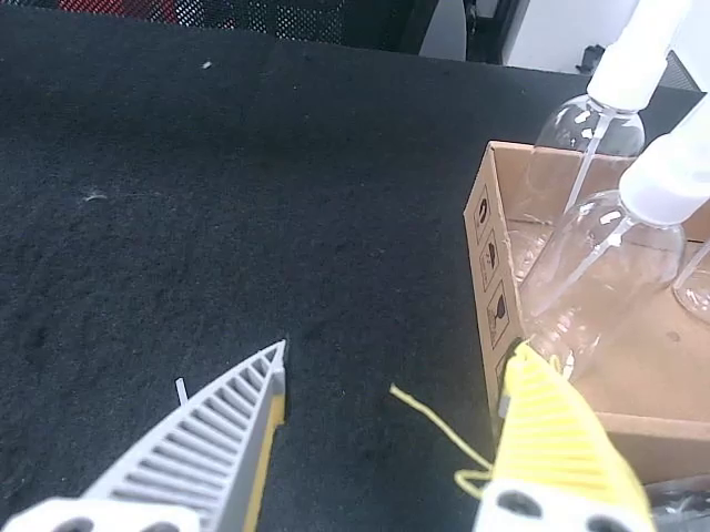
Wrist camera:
> Which is at a greater distance from the camera, pixel (476, 224) or pixel (144, 356)?
pixel (476, 224)
> Which is at a greater distance from the camera, pixel (582, 227) or pixel (675, 370)?
pixel (675, 370)
> Could you estimate how far pixel (417, 426) is from the camera? Report lengths in cm.
21.4 cm
> Straight-line distance, pixel (144, 356) to pixel (668, 513)? Report lengths in cm.
22.2 cm
